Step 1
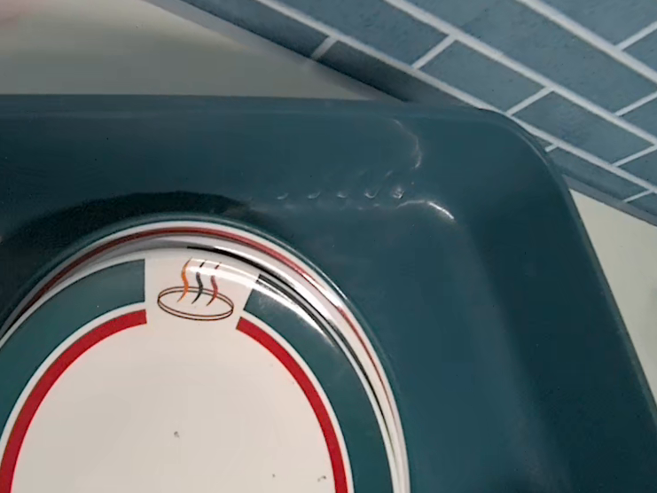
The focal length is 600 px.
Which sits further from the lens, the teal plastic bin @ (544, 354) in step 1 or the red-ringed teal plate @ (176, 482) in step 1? the teal plastic bin
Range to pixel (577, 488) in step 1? ~36.1 cm
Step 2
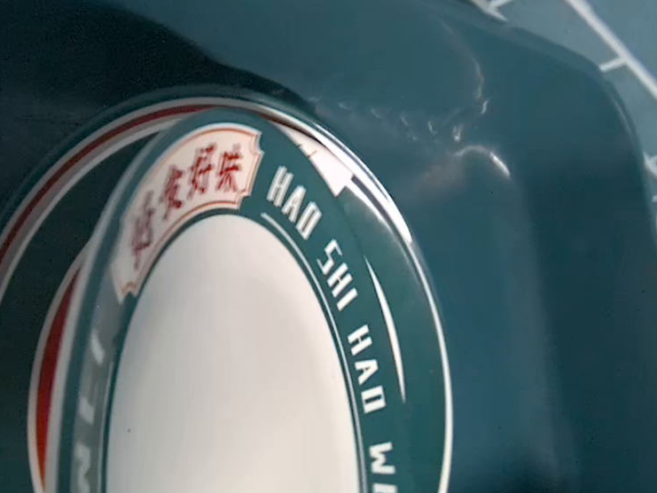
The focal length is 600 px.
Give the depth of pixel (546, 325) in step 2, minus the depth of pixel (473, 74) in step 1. -7.1 cm
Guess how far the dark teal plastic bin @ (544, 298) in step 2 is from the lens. ~36.3 cm
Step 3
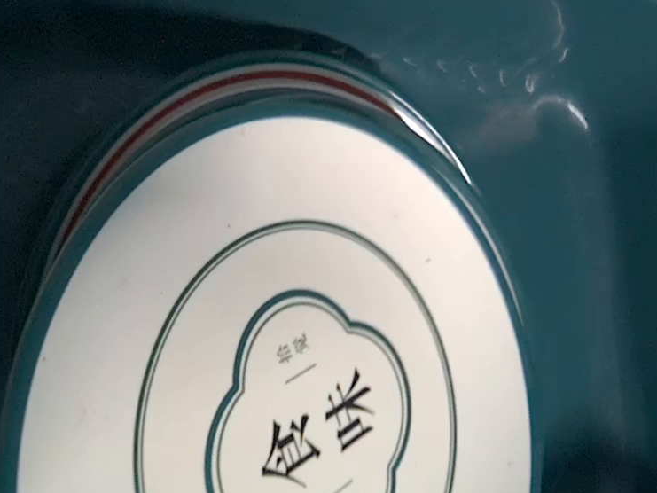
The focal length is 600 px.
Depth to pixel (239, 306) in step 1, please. ~26.3 cm
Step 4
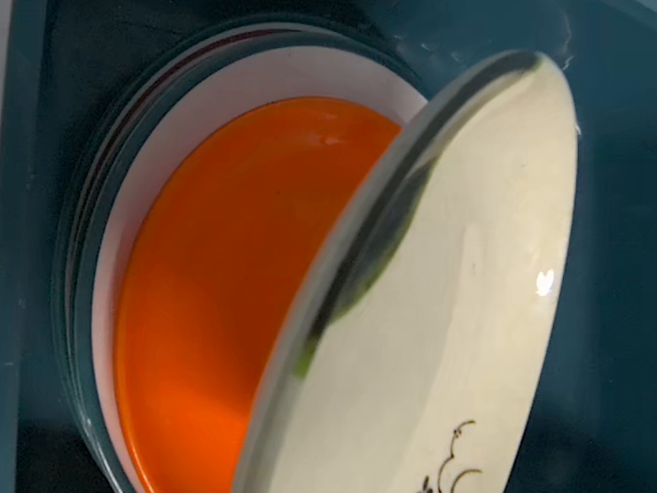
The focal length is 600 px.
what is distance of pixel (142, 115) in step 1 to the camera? ~20.8 cm
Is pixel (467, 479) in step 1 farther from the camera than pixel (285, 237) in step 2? yes
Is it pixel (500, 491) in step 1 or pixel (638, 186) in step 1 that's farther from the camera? pixel (638, 186) in step 1
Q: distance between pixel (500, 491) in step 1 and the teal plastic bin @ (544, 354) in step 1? ~7.6 cm
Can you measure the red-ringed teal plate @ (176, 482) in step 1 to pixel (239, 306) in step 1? ~7.3 cm
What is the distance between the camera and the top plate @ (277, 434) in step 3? ~17.3 cm
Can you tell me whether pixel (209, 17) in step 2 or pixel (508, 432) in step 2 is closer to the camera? pixel (209, 17) in step 2
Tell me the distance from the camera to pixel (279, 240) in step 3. ~17.5 cm
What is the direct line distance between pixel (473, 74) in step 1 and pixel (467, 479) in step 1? ~24.6 cm
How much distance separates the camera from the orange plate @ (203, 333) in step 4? ~17.4 cm
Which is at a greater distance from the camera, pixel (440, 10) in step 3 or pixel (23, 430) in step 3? pixel (440, 10) in step 3
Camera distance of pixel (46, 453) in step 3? ~12.4 cm
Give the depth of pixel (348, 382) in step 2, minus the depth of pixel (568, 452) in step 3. -10.3 cm
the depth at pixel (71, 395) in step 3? ~13.0 cm
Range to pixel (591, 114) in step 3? ~34.2 cm
